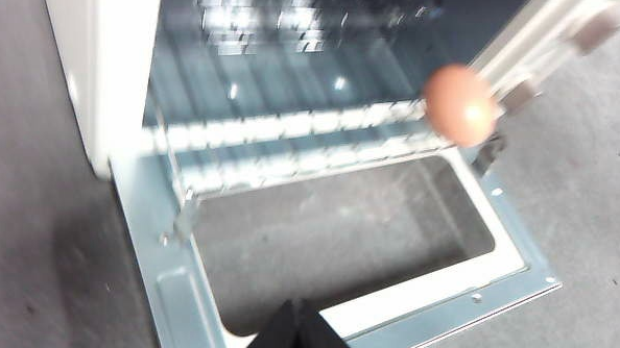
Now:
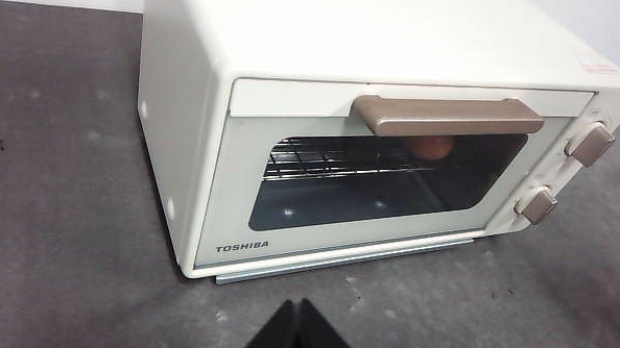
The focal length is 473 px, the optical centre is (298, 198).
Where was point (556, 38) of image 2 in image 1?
out of view
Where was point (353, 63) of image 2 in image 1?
out of view
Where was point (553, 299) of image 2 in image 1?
[514, 196]
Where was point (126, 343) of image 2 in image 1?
[29, 250]
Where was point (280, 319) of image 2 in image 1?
on the gripper
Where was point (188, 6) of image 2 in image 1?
out of view
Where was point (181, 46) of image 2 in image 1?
out of view
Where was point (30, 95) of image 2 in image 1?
out of view
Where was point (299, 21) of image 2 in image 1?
out of view
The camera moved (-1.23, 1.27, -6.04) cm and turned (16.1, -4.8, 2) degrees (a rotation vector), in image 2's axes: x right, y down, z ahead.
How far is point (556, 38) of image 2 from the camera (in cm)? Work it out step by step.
Same point in image 1: out of view, so can't triangulate
Estimated depth ≈ 40.4 cm
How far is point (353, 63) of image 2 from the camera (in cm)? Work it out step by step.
Same point in image 1: out of view, so can't triangulate
Estimated depth ≈ 26.6 cm
